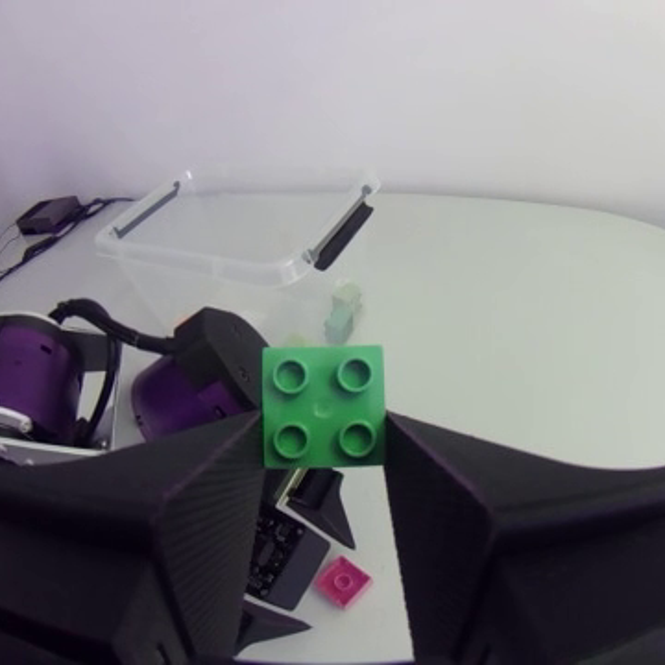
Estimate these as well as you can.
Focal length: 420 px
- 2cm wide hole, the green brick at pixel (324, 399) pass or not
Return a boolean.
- False
